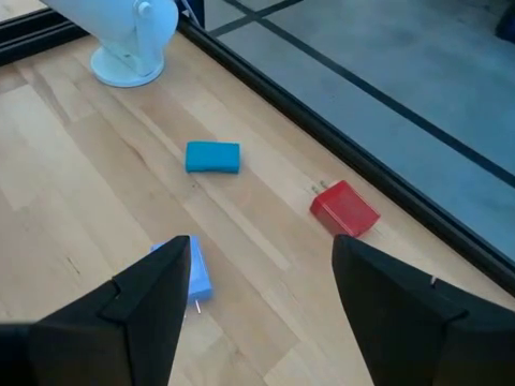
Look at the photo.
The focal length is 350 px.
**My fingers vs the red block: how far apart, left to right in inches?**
right: 4.0 inches

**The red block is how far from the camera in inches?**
14.2 inches

